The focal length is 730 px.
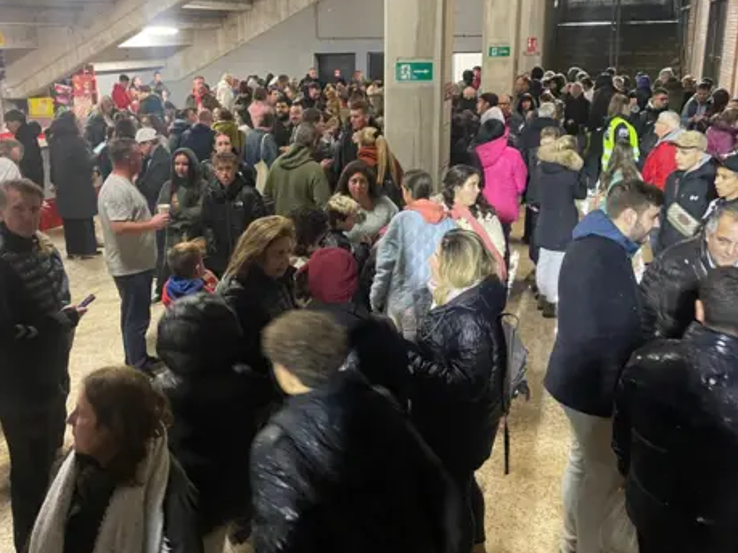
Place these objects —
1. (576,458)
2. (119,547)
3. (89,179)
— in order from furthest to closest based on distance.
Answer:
1. (89,179)
2. (576,458)
3. (119,547)

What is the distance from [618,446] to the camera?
2.72m

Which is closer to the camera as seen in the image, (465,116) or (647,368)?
(647,368)

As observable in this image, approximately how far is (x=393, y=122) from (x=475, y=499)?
490 cm

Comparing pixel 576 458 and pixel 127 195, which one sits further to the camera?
pixel 127 195

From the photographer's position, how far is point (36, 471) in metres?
3.30

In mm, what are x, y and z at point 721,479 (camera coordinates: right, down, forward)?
(1069, 615, 2314)

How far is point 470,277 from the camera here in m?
2.81

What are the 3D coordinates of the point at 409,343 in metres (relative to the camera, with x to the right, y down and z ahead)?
(0.15, 0.25, 2.75)

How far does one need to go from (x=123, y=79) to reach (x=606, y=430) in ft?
45.7

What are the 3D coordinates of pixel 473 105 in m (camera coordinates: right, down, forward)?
(1.53, -2.51, 10.67)

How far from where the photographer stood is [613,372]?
311 centimetres

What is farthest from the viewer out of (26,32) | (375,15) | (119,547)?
(375,15)

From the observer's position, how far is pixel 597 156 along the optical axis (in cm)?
981

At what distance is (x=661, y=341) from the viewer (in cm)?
249

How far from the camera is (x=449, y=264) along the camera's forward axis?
9.27 feet

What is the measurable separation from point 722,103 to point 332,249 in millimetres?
7297

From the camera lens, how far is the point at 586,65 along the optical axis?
21.4 meters

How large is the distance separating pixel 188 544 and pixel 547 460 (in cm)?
280

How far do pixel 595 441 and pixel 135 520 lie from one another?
6.51ft

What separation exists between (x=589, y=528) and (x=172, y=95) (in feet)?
69.3

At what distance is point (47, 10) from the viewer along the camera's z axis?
14.4m

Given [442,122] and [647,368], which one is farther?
[442,122]
